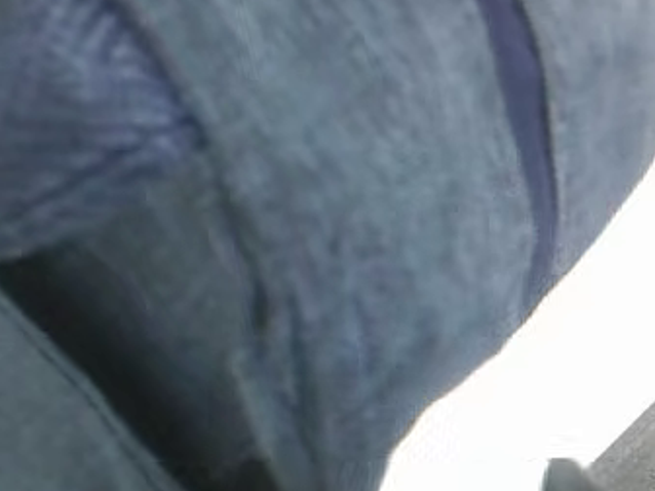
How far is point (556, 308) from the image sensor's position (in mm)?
322

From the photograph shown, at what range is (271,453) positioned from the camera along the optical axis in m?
0.111

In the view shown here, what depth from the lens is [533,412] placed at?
310 millimetres

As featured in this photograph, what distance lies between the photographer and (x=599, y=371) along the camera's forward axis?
32.1 centimetres

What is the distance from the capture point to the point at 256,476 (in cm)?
11.0

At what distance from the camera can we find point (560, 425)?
0.312m
